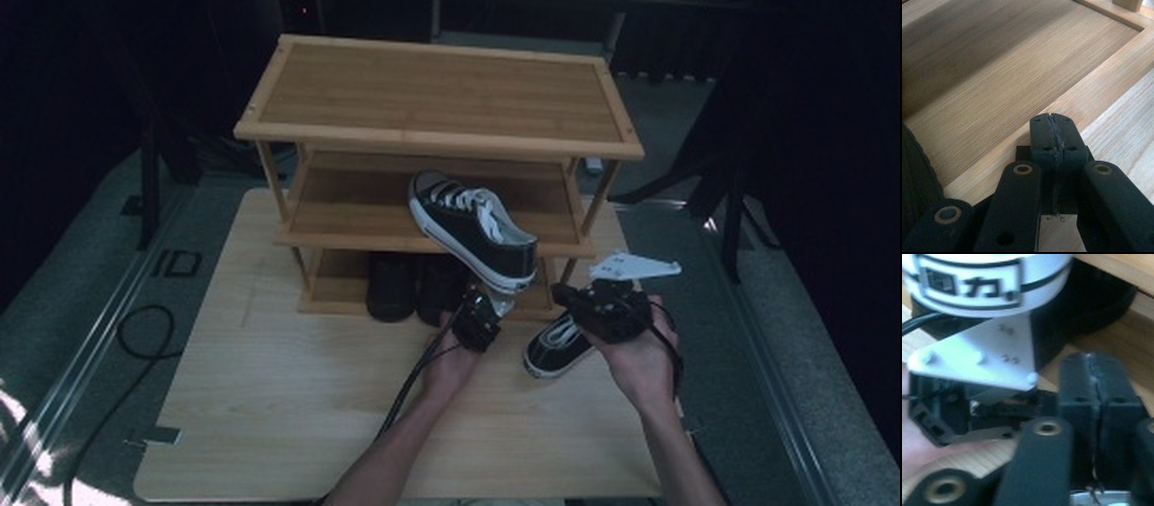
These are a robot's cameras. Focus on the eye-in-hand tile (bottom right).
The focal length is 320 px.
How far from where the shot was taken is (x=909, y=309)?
1.337 feet

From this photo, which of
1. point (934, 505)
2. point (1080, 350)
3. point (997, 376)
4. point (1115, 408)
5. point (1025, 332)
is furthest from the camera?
point (1080, 350)

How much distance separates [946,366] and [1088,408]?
0.10 meters

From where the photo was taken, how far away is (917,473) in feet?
0.95

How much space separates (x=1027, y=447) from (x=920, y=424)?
0.540 feet

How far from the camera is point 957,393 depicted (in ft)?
0.69

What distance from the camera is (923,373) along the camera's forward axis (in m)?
0.15

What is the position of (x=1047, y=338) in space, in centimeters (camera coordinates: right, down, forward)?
(2.0, -4.1, 31.2)

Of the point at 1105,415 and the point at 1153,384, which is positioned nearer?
the point at 1105,415

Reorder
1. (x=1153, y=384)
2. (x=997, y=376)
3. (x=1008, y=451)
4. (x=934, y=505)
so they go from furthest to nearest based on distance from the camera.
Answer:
(x=1153, y=384)
(x=1008, y=451)
(x=997, y=376)
(x=934, y=505)

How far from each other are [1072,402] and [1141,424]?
0.02 m

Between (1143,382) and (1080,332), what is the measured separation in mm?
87

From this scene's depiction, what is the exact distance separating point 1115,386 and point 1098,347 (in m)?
0.28

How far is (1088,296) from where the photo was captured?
32.7 cm

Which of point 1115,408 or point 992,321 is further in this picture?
point 992,321

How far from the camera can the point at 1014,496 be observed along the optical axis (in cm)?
5.5

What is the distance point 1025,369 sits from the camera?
185mm

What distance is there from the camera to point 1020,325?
195 mm

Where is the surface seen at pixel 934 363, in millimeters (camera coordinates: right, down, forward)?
(-44, -8, 153)

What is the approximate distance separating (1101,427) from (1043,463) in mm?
24

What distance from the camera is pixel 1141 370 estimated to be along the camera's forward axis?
0.33 m

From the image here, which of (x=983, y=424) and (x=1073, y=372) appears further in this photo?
(x=983, y=424)

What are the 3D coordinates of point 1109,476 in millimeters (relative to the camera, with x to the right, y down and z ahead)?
(22, 26, 83)
